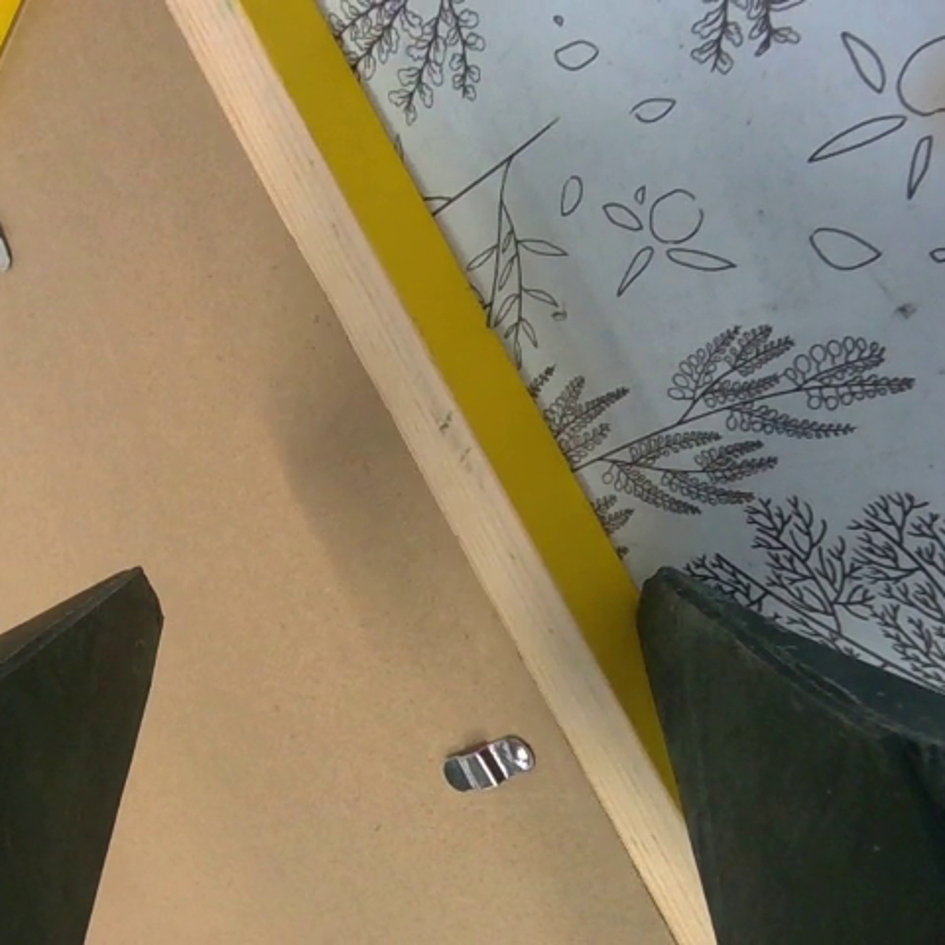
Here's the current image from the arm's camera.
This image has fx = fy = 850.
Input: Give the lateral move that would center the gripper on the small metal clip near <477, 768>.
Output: 0.016 meters to the right.
